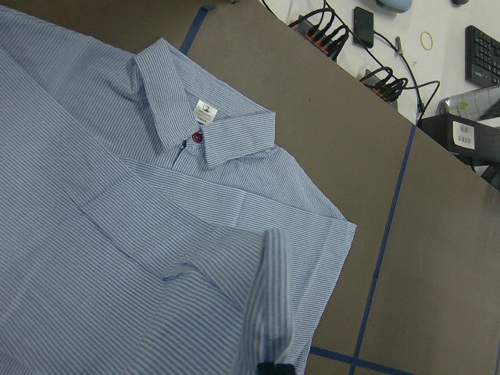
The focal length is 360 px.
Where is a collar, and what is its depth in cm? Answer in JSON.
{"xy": [203, 129], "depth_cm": 42.1}
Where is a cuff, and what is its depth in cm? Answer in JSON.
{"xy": [270, 304], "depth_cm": 17.0}
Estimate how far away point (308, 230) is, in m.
0.501
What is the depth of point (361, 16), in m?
0.713
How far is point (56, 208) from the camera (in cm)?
34.5
